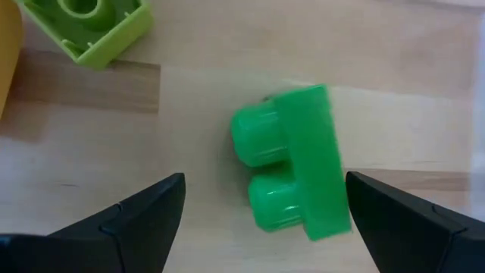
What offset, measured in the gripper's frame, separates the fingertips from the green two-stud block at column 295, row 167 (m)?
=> 0.01 to the right; 0.01 up; 0.01 back
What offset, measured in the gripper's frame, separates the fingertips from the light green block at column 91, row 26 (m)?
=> 0.07 to the left; 0.06 up; 0.00 back
